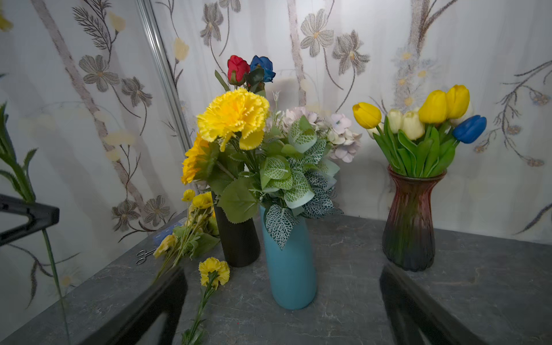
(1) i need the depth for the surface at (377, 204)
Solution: Roughly 23.8in.
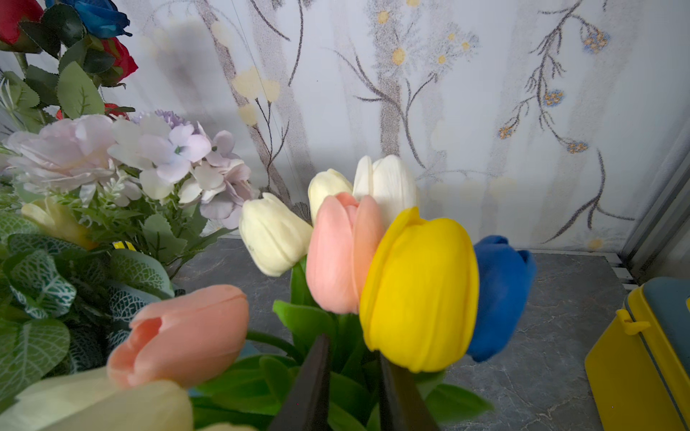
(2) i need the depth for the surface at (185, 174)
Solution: Roughly 6.4in.
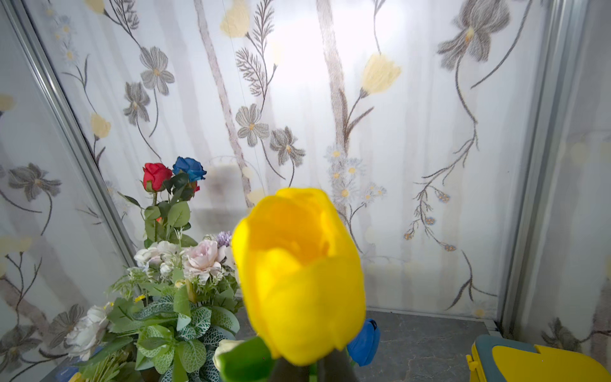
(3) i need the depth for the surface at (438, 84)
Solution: Roughly 17.0in.
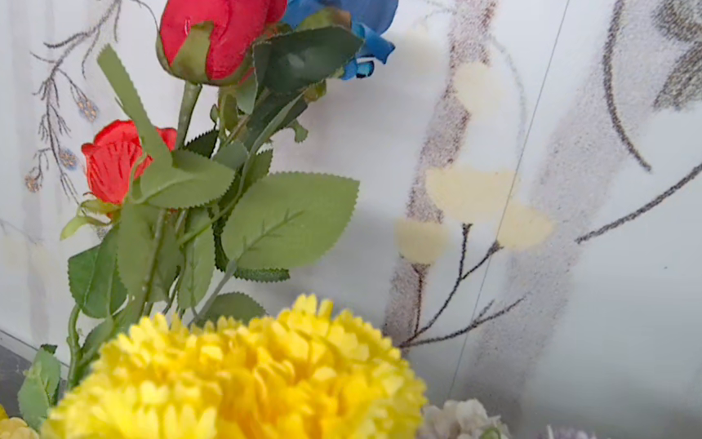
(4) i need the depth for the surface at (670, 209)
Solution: Roughly 15.5in.
